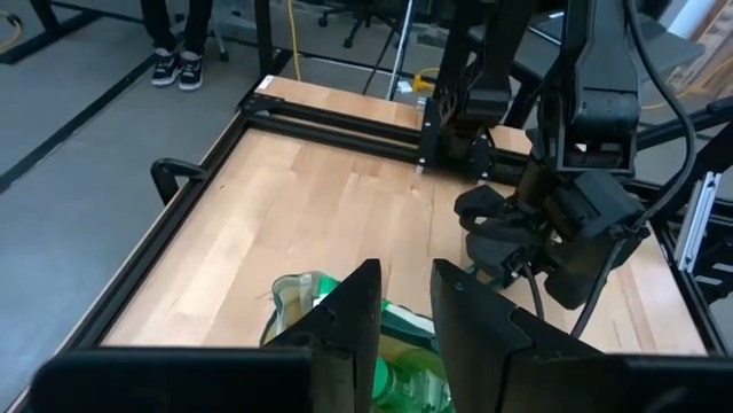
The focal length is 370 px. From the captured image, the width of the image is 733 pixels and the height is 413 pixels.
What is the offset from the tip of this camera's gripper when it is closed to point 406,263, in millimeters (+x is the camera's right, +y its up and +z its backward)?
(39, -54, -399)

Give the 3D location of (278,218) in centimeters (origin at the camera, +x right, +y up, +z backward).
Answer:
(-13.0, -1.2, -52.9)

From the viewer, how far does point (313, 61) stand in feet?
8.025

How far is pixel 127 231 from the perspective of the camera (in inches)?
56.59

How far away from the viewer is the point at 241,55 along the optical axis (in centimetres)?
239.9

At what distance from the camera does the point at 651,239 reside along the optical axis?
0.601 m

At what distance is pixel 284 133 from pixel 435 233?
1.031 ft

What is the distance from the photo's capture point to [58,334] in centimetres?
116.0

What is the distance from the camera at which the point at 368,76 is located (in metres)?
2.416

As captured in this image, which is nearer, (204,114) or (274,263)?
(274,263)

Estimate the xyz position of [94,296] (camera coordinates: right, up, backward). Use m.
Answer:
(-0.940, -0.295, -1.252)

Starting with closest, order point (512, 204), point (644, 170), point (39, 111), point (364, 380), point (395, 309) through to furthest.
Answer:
1. point (364, 380)
2. point (395, 309)
3. point (512, 204)
4. point (39, 111)
5. point (644, 170)

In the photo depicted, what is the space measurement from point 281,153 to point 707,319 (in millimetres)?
671

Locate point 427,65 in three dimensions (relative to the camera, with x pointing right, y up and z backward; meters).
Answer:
(0.429, 1.069, -2.748)

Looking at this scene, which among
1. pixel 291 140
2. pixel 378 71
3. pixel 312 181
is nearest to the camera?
pixel 312 181

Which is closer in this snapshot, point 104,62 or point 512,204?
point 512,204

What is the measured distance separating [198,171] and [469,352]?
0.531 m

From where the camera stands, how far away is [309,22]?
2.825 m

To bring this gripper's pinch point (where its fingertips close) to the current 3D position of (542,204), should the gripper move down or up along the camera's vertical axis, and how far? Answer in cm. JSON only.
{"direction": "up", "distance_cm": 2.4}

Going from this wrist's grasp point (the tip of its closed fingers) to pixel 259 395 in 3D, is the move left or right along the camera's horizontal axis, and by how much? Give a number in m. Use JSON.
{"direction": "left", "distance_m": 0.021}

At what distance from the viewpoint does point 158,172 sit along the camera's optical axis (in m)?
0.527

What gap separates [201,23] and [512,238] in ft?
7.379

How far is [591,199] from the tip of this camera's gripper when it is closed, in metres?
0.283

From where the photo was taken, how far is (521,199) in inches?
15.48

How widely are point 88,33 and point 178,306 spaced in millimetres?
2782

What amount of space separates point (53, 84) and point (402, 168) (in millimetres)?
2287

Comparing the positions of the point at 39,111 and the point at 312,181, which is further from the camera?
the point at 39,111
